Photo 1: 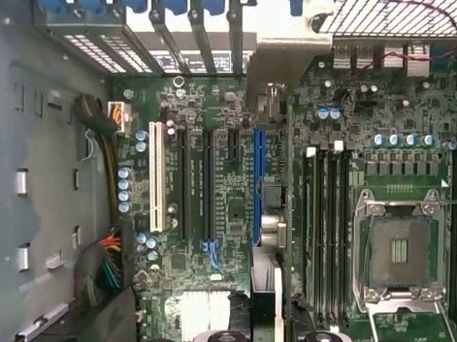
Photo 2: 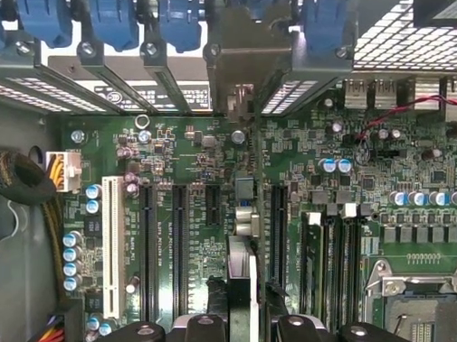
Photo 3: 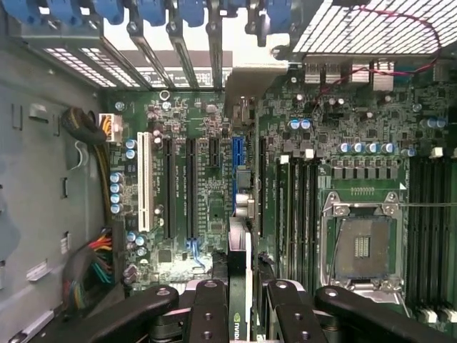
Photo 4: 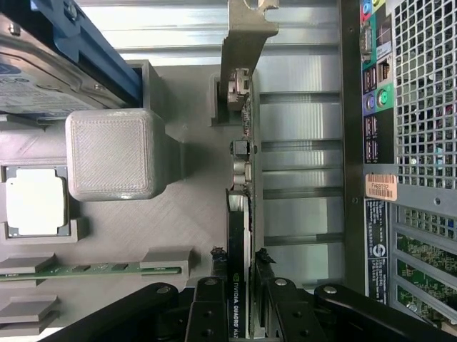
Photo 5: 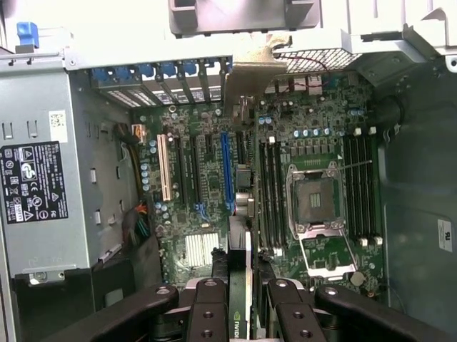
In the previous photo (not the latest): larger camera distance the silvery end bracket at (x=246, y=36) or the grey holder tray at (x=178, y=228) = grey holder tray
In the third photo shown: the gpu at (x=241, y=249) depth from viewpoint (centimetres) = 13.1
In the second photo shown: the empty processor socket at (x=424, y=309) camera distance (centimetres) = 22.6
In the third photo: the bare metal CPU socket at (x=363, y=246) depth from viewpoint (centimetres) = 26.0
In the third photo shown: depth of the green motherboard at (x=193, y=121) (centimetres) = 25.3
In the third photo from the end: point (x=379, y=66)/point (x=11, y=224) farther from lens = point (x=379, y=66)
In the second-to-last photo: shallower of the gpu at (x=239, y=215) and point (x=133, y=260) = gpu at (x=239, y=215)
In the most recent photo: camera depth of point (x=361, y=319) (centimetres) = 8.7
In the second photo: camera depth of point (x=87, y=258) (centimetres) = 22.1
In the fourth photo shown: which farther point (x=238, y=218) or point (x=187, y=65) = point (x=187, y=65)
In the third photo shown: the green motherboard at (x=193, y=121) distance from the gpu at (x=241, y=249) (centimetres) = 15.2
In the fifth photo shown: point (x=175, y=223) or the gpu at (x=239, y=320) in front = gpu at (x=239, y=320)
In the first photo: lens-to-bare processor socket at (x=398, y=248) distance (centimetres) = 30.5
